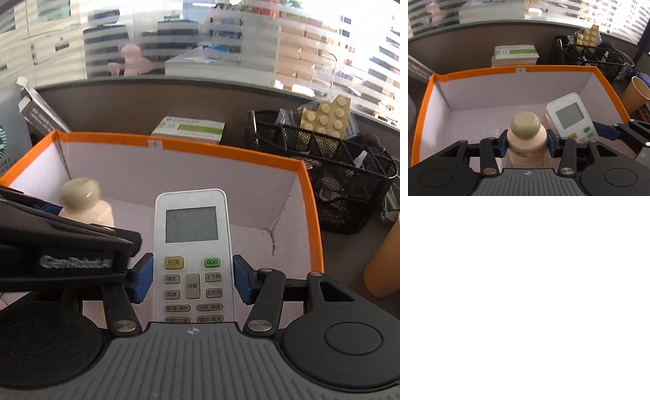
**Question:** Let me know the depth of the remote seen at (x=571, y=116).
**Answer:** 6.7 inches from the camera.

**Question:** the camera and the orange-rimmed white box seen at (x=511, y=70) more than 20 inches apart? Answer yes or no.
**Answer:** No.

**Question:** Let me know the depth of the cream bottle seen at (x=526, y=141).
**Answer:** That's 4.4 inches.

**Question:** which one closer to camera, the surface at (x=541, y=83) or the surface at (x=476, y=61)?
**Answer:** The surface at (x=541, y=83), by the look of it.

**Question:** Which is at a greater distance from the camera, the surface at (x=461, y=81) or the green-and-white carton seen at (x=515, y=57)?
**Answer:** the green-and-white carton seen at (x=515, y=57)

**Question:** From where the camera sits, does the surface at (x=513, y=150) lie nearer than the surface at (x=608, y=93)? Answer yes or no.
**Answer:** Yes.

**Question:** Taking 20 inches as the threshold, is the surface at (x=514, y=22) beyond it from the camera? Answer yes or no.
**Answer:** No.

